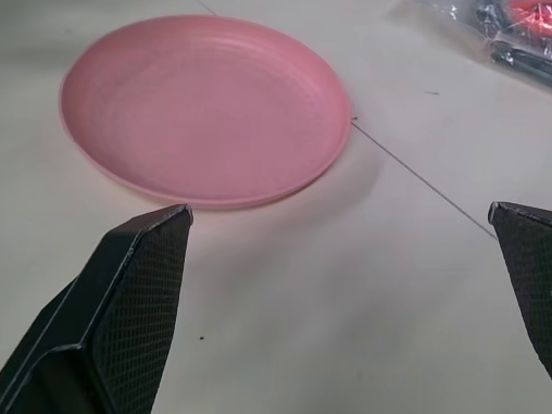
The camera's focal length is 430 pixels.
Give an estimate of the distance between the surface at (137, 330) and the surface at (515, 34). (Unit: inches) distance from the surface at (137, 330) to the surface at (515, 34) is roughly 18.3 inches
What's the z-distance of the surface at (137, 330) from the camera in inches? The distance between the lens and the surface at (137, 330) is 2.8 inches.
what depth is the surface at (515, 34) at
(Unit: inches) Seen from the camera, the surface at (515, 34) lies at a depth of 16.1 inches.
